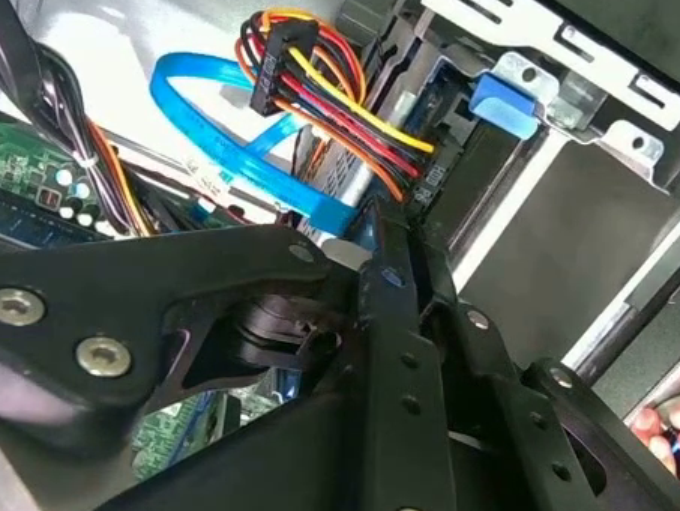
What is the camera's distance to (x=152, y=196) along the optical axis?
0.255 metres

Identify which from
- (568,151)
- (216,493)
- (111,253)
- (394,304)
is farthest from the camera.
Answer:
(568,151)

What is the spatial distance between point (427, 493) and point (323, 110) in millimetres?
106

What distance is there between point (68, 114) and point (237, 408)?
182 millimetres

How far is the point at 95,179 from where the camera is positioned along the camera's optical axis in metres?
0.240

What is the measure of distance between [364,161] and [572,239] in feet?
0.344

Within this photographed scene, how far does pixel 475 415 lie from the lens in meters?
0.103

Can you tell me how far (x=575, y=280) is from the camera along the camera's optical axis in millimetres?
203

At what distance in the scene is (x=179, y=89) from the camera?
297 mm

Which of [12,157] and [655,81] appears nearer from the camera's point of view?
[655,81]

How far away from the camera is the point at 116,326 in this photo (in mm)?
77

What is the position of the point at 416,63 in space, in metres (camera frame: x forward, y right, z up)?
(0.169, 0.022, 0.054)

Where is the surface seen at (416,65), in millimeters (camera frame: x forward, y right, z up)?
(168, 22, 53)

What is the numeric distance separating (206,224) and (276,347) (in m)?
0.167

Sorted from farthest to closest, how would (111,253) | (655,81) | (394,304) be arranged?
(655,81), (394,304), (111,253)

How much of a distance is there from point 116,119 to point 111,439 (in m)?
0.265

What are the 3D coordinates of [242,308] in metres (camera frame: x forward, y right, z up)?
(0.108, -0.017, -0.010)

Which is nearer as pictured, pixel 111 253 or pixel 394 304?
pixel 111 253

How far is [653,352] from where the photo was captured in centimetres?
16.6

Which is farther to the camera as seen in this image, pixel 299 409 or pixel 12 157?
pixel 12 157

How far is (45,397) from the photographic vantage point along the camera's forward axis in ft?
0.214

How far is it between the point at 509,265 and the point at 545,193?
0.036 metres

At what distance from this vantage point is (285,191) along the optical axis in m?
0.155
